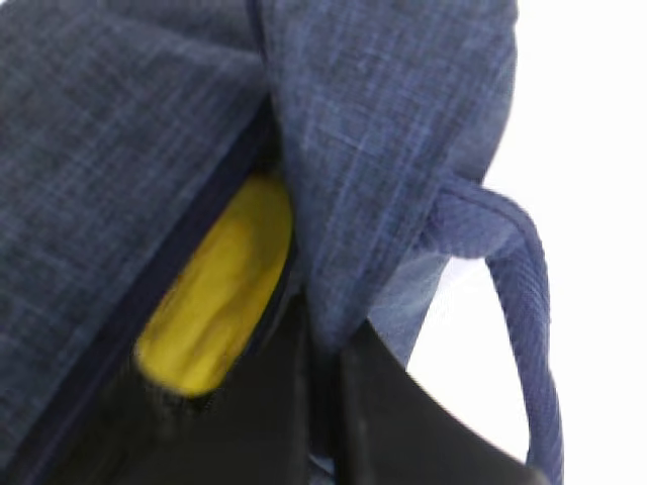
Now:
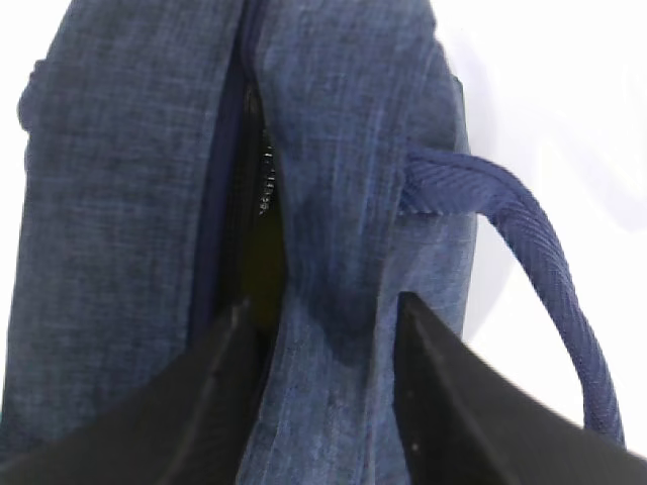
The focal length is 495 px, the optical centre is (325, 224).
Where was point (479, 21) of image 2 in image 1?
out of view
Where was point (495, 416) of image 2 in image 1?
on the gripper
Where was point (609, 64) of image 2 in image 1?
out of view
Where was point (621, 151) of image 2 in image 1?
out of view
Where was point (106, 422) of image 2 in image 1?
on the gripper
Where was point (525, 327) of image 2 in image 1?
out of view
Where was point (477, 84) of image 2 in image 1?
out of view
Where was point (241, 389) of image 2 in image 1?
on the gripper
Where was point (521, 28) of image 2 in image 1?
out of view
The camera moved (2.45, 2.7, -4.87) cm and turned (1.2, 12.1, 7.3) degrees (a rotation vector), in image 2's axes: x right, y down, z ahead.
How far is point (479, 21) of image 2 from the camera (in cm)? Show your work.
Match in image 1: out of view, so can't triangulate
Depth by eye ≈ 27.9 cm
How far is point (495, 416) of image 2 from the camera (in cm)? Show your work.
Match in image 1: it moves with the camera, so can't triangulate
Depth by eye ≈ 7.1 cm
